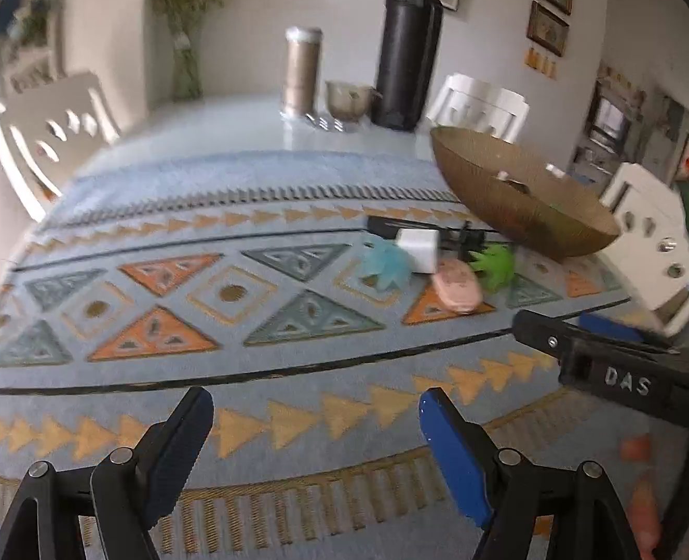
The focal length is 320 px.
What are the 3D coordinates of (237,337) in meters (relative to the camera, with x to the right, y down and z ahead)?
(-0.061, 0.033, 0.172)

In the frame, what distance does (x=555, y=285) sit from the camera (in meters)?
0.274

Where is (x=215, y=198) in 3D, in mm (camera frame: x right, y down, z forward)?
(-125, -83, 289)

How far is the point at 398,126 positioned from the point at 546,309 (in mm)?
502

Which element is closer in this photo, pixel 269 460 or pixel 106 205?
pixel 269 460

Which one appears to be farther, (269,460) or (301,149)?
(301,149)

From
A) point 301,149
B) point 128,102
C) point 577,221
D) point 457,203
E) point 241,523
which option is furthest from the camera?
point 128,102

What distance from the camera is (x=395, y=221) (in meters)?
0.276

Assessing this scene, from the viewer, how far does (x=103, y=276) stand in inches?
7.46

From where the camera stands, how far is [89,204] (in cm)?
26.2

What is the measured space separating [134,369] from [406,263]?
18.8 centimetres

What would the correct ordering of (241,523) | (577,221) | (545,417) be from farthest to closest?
(577,221)
(545,417)
(241,523)

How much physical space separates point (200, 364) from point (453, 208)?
31.2 cm

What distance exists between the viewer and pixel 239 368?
0.158 meters

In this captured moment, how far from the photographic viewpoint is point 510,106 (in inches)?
26.17

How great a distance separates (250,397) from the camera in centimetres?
14.6

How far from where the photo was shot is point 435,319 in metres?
0.209

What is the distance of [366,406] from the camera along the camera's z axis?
15.4 cm

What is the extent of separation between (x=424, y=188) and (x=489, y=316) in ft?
0.686

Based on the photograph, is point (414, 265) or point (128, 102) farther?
point (128, 102)

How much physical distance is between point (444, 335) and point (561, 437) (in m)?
0.108

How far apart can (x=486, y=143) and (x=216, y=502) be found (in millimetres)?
515

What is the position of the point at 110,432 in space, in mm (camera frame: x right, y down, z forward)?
(-114, 74, 112)
